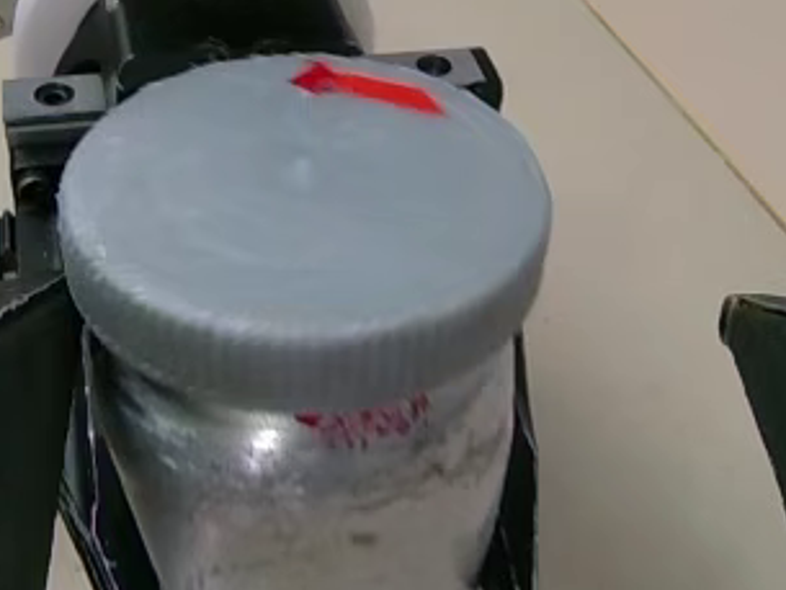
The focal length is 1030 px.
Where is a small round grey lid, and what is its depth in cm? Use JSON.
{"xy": [297, 233], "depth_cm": 8.8}
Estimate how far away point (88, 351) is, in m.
0.09
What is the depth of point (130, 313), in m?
0.08
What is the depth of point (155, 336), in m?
0.08
